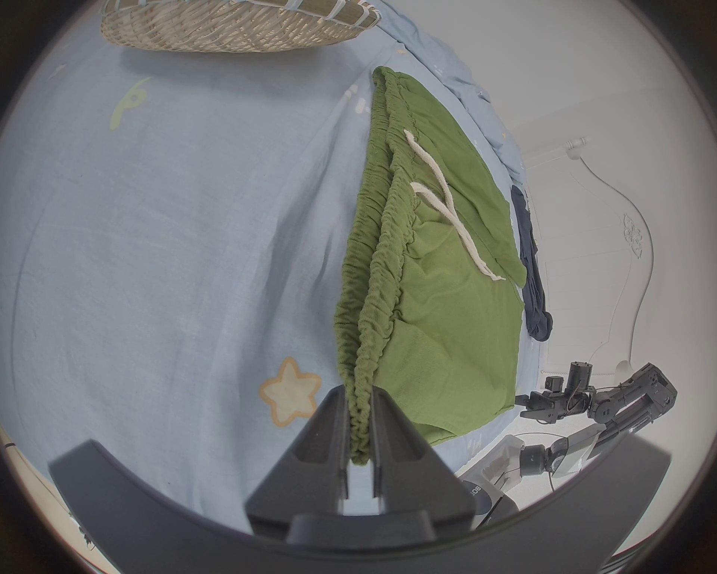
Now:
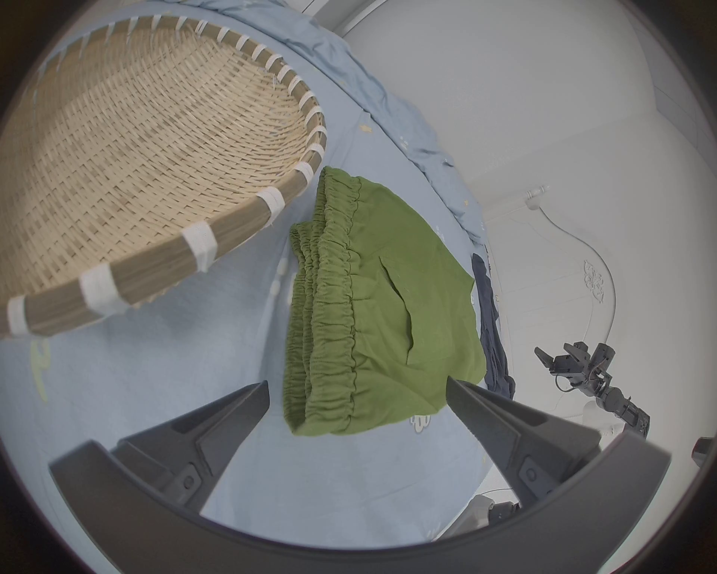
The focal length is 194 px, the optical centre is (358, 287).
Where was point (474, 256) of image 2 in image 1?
[513, 187]
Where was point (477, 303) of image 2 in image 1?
[517, 230]
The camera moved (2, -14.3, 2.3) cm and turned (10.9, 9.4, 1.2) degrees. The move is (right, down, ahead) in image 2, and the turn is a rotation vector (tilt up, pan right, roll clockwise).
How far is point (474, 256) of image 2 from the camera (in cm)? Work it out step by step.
Same point in image 1: (513, 187)
Lens distortion: too large to triangulate
Depth: about 67.2 cm
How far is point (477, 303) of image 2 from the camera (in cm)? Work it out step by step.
Same point in image 1: (517, 230)
Lens distortion: too large to triangulate
Depth: about 58.1 cm
